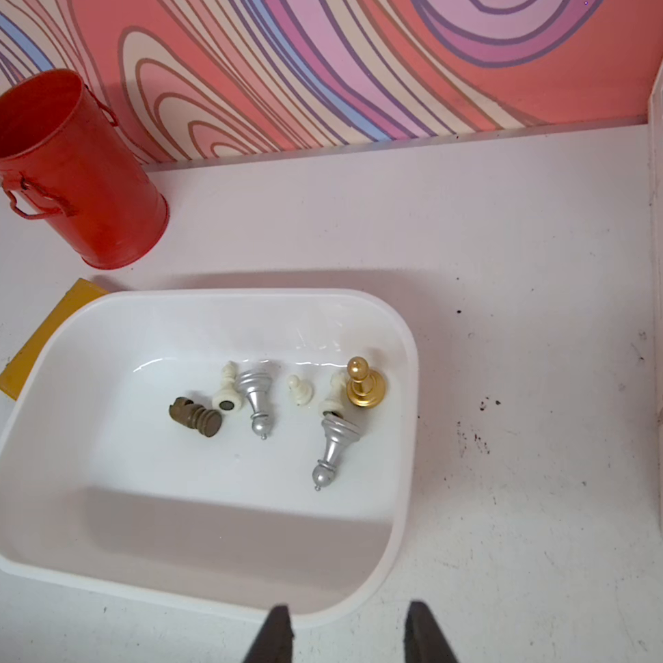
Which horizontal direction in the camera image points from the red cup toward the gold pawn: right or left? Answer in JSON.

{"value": "right"}

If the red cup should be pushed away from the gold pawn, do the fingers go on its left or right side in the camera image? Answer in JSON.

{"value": "right"}

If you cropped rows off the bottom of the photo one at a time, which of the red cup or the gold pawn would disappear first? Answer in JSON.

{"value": "the gold pawn"}

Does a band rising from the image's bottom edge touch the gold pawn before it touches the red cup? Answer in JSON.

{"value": "yes"}

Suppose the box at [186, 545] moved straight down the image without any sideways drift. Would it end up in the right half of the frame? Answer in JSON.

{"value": "no"}

